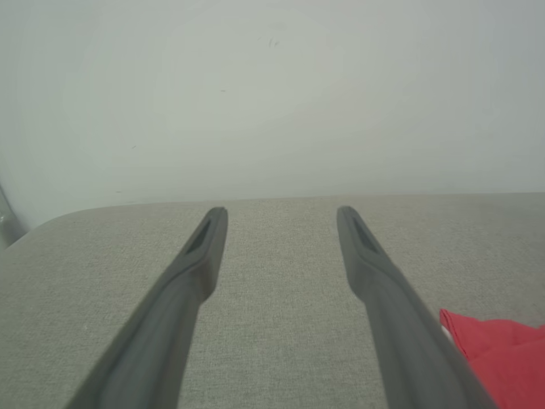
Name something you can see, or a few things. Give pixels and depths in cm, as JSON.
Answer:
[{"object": "garment", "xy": [543, 358], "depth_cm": 19.8}]

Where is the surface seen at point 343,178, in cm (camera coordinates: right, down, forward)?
(18.0, -6.7, 68.5)

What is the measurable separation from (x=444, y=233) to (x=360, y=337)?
223 millimetres

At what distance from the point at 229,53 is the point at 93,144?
36.2 cm

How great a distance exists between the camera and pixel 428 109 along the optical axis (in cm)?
60.7

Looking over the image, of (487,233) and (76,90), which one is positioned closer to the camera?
(487,233)

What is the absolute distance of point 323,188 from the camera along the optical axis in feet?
2.281

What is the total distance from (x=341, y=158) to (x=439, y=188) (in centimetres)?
29.4

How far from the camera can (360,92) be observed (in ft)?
1.922

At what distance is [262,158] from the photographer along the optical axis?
655 mm

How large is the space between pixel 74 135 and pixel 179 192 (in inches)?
9.82

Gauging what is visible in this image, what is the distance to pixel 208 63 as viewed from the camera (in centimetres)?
55.7

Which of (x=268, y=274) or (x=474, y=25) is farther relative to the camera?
(x=474, y=25)

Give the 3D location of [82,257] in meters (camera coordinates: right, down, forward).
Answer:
(-0.233, 0.065, 0.359)

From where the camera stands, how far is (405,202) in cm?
46.4

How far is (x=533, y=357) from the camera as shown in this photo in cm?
20.1

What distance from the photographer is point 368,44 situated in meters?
0.540

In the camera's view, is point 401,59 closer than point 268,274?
No
